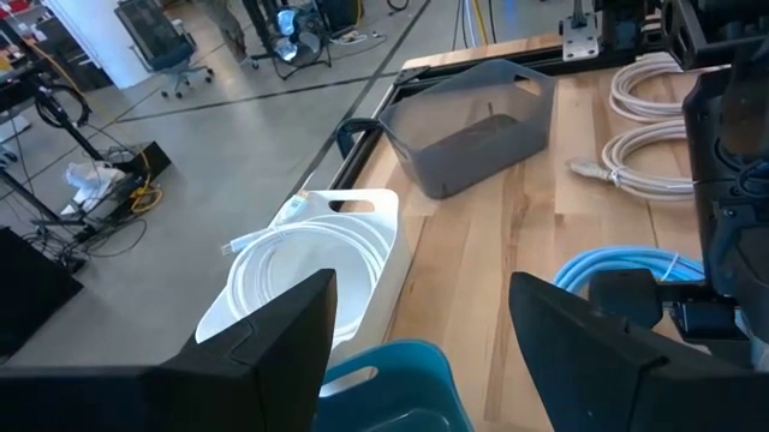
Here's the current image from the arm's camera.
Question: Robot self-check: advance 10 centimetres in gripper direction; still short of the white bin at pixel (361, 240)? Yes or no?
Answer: Yes.

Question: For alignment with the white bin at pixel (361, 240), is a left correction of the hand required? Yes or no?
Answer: Yes.

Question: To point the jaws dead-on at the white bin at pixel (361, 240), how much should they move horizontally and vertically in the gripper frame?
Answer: 3.9 centimetres left / 10.1 centimetres down.

